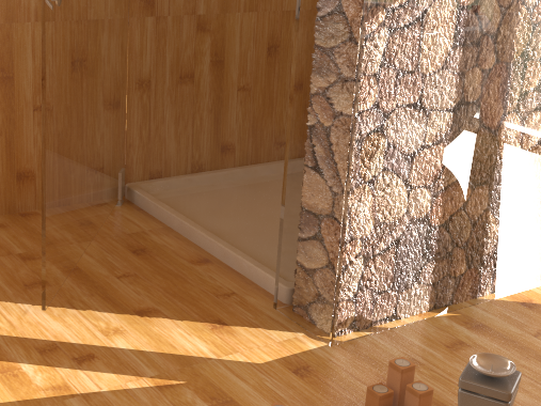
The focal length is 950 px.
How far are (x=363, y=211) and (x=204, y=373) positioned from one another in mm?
563

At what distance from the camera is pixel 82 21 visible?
259 centimetres

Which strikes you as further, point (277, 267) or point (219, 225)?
point (219, 225)

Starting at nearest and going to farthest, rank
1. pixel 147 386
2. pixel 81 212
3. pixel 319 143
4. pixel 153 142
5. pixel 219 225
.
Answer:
pixel 147 386 < pixel 319 143 < pixel 81 212 < pixel 219 225 < pixel 153 142

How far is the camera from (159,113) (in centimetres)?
343

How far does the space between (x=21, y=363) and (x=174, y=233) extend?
958mm

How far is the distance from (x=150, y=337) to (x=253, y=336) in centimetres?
27

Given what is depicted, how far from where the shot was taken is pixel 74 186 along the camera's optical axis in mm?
2670

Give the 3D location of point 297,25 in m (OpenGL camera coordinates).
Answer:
(0.07, 0.45, -2.40)

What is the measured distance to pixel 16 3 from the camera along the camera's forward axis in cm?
298

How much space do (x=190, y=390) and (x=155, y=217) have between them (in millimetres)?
1133

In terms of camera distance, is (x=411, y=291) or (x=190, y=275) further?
(x=190, y=275)

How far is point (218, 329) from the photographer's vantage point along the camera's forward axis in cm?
253

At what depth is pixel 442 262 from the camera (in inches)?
104

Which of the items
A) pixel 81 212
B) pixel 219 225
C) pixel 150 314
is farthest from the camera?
pixel 219 225

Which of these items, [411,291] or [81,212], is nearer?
[411,291]

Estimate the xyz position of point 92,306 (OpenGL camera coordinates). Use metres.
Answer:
(-0.49, -0.28, -2.59)

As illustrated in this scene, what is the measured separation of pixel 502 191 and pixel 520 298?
0.36 meters

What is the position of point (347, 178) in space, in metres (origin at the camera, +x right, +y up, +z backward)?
(0.19, 0.06, -2.34)

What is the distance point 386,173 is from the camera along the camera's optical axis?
2411 millimetres

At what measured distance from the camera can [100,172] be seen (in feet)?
9.83

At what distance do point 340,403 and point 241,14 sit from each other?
5.75 feet

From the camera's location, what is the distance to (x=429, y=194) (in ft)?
8.31
